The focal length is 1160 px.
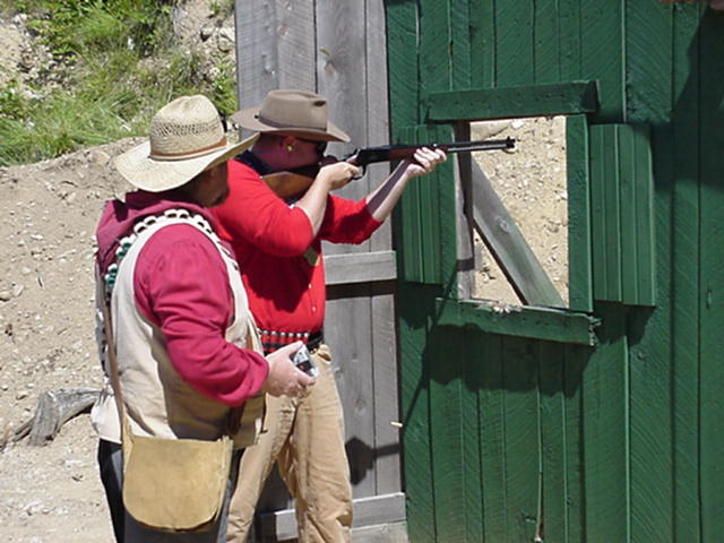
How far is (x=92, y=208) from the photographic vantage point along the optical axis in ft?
31.1

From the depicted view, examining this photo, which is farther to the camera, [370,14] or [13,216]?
[13,216]

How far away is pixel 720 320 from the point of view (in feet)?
12.7

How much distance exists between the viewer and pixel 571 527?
4438 millimetres

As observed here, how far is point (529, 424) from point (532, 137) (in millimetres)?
6963

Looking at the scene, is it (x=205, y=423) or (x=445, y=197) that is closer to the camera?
(x=205, y=423)

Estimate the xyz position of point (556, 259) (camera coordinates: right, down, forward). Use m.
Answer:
(1.70, -0.10, 10.16)

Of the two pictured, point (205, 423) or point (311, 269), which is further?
point (311, 269)

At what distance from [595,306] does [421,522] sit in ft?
4.75

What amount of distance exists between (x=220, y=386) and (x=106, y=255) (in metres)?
0.53

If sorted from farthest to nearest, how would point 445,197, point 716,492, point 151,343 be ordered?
point 445,197
point 716,492
point 151,343

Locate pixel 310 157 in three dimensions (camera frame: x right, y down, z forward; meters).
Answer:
(-0.20, -0.43, 4.43)

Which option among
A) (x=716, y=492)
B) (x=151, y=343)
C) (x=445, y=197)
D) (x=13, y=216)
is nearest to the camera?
(x=151, y=343)

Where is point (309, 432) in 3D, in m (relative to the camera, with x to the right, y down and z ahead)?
(-0.20, 0.63, 4.50)

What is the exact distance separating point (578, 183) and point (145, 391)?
180 cm

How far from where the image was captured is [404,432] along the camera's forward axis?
5.14 m

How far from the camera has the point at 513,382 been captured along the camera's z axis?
4586 millimetres

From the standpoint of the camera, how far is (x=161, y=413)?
329 centimetres

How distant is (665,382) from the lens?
13.3ft

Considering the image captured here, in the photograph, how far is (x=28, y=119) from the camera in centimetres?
1193

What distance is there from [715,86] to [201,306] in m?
1.86

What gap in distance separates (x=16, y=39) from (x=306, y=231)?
10.5m

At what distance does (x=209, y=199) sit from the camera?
3.38 meters
